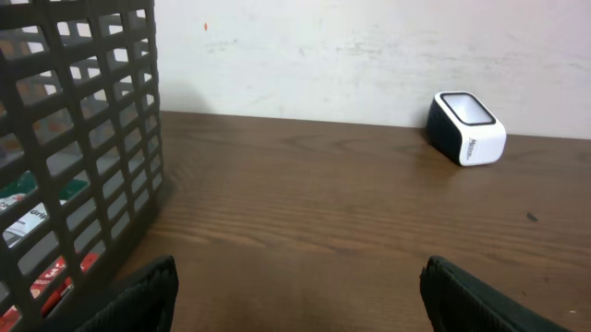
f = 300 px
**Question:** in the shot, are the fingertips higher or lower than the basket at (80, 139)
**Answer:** lower

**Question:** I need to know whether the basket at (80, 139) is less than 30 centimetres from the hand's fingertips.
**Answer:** yes

